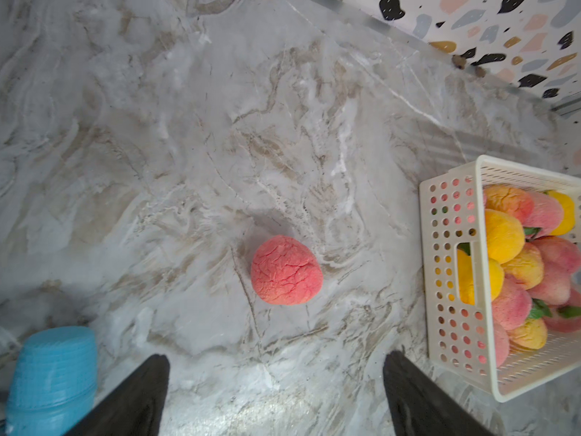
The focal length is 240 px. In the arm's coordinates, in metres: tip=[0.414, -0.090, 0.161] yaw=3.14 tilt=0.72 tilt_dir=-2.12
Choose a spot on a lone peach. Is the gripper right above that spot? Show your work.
Lone peach: pixel (286, 269)
Where the gripper would land: (212, 305)
Error right in the image ≈ 0.050 m
Error up in the image ≈ 0.030 m
Image right, in the arm's axes = (cos(yaw), sin(yaw)) = (cos(3.14), sin(3.14)) = (-1.000, 0.002)
Image up, in the arm's axes = (-sin(yaw), cos(yaw)) = (-0.002, -1.000)
Move = error right × image right + error up × image up = 0.050 × (-1.000, 0.002) + 0.030 × (-0.002, -1.000) = (-0.050, -0.030) m
Goal = tip + move = (0.414, -0.090) + (-0.050, -0.030) = (0.364, -0.120) m
Length of the move = √((-0.050)² + (-0.030)²) = 0.058 m
Lined up (within 0.02 m)? 0.058 ≥ 0.02, so no
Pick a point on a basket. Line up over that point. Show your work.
Basket: pixel (451, 265)
Where the gripper would land: (212, 305)
Error right in the image ≈ 0.275 m
Error up in the image ≈ 0.030 m
Image right, in the arm's axes = (cos(yaw), sin(yaw)) = (cos(3.14), sin(3.14)) = (-1.000, 0.002)
Image up, in the arm's axes = (-sin(yaw), cos(yaw)) = (-0.002, -1.000)
Move = error right × image right + error up × image up = 0.275 × (-1.000, 0.002) + 0.030 × (-0.002, -1.000) = (-0.275, -0.029) m
Goal = tip + move = (0.414, -0.090) + (-0.275, -0.029) = (0.139, -0.119) m
Length of the move = √((-0.275)² + (-0.029)²) = 0.277 m
Lined up already (within 0.02 m)? 0.277 ≥ 0.02, so no
